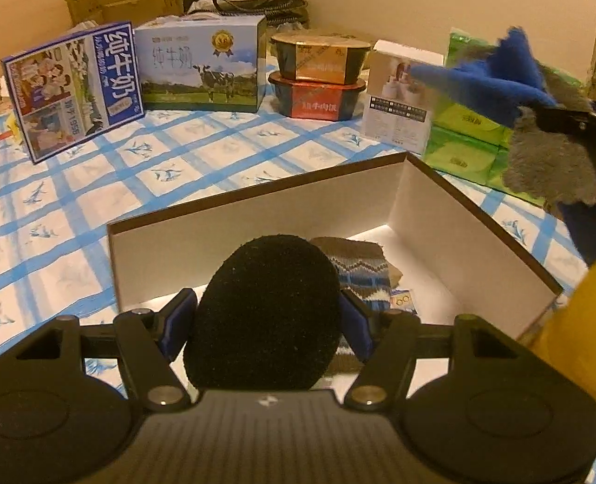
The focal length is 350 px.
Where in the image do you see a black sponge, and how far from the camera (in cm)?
(265, 312), 13.5 cm

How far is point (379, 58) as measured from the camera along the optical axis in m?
0.546

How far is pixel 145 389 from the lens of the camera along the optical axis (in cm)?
6.1

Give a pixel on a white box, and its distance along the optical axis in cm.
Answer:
(402,99), 57.7 cm

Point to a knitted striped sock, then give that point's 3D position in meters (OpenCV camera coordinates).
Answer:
(358, 270), at (0.062, 0.029, 0.352)

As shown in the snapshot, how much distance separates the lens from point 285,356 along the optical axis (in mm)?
131

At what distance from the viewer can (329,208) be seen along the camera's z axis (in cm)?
38.8

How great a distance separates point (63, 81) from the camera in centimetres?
49.3

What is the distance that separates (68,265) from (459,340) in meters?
0.437

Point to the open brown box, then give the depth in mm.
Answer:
(258, 200), 329 mm

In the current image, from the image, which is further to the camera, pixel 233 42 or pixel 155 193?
pixel 233 42

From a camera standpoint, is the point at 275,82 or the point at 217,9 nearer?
the point at 275,82

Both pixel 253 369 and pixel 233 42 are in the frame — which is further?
pixel 233 42

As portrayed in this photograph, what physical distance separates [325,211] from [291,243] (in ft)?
0.763

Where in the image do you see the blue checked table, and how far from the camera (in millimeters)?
[44, 206], 444 millimeters

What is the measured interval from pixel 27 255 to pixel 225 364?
41.7 centimetres

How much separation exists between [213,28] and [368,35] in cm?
78.1

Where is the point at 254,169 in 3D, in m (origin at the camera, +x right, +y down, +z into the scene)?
(-0.070, -0.116, 0.549)

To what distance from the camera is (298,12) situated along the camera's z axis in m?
1.187

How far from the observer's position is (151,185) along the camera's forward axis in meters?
0.503

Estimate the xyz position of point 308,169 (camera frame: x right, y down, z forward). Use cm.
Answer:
(1.7, -11.9, 56.1)

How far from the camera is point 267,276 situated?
0.145 m
